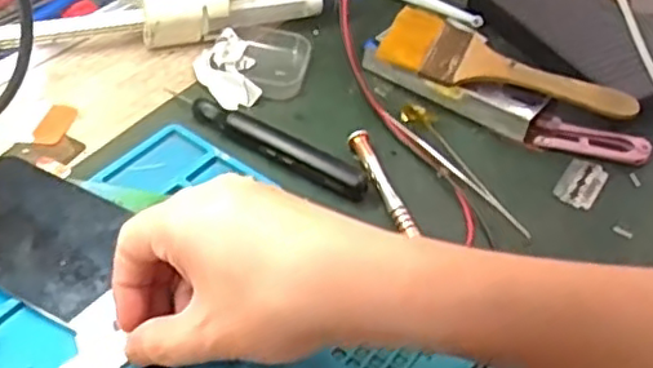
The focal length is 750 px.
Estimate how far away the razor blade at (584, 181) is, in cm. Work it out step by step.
Edge pixels: (594, 162), (568, 205)
Physical size across the view ≈ 3.1 cm
Size in pixels = sqrt((594 - 568)^2 + (205 - 162)^2) = 50 px
Depth = focal length * physical size / size in pixels = 750 * 3.1 / 50 = 46.5 cm
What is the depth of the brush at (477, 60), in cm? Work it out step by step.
Edge pixels: (391, 21), (632, 117)
Physical size across the view ≈ 16.9 cm
Size in pixels = sqrt((632 - 391)^2 + (117 - 21)^2) = 259 px
Depth = focal length * physical size / size in pixels = 750 * 16.9 / 259 = 48.9 cm
